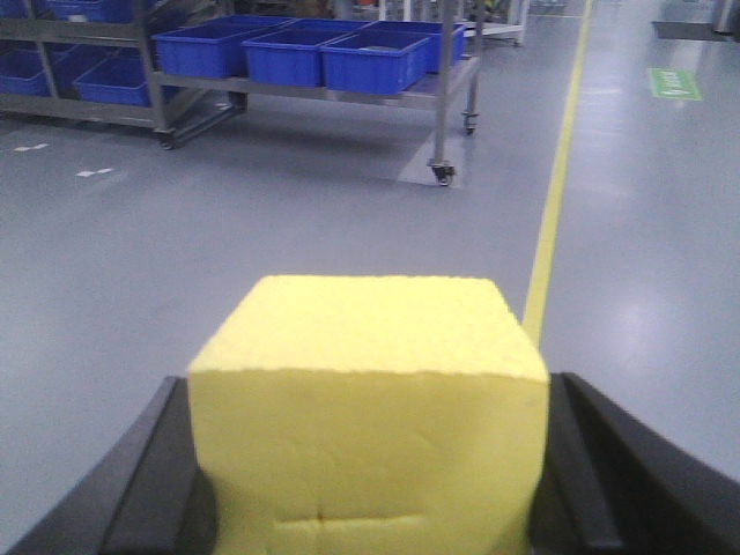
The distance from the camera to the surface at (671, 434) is 4.3 feet.
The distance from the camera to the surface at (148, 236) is 7.1 feet.
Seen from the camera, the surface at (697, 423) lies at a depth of 4.4 feet.
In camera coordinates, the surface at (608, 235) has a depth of 6.8 feet.
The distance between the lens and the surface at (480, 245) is 6.7 feet.
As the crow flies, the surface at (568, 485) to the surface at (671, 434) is 4.7 feet.
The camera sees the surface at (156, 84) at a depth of 9.0 feet.
